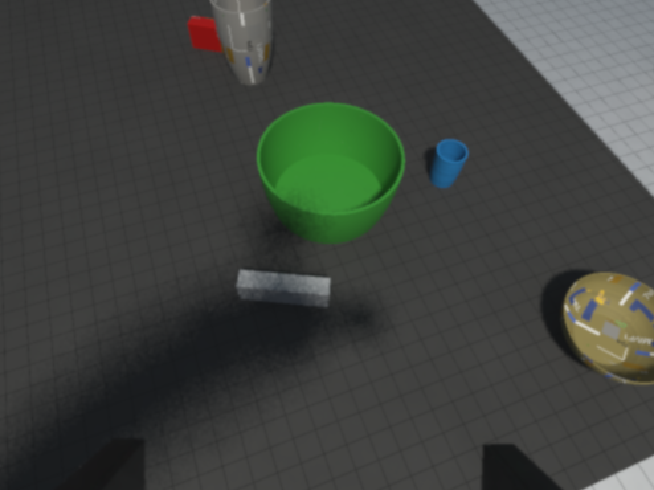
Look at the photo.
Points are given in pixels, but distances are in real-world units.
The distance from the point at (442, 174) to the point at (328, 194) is 125 millimeters.
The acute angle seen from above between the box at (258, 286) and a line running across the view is 5 deg.
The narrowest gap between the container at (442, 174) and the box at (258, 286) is 178 millimeters.
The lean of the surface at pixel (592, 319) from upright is 89 deg.
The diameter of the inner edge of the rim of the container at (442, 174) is 29 millimeters.
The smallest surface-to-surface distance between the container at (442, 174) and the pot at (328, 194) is 45 millimeters.
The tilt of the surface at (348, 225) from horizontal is 83 deg.
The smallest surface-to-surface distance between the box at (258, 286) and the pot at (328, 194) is 47 millimeters.
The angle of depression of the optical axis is 59 deg.
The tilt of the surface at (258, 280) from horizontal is 1 deg.
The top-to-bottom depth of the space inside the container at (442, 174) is 36 millimeters.
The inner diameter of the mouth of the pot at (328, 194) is 139 millimeters.
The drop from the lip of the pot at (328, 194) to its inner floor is 64 millimeters.
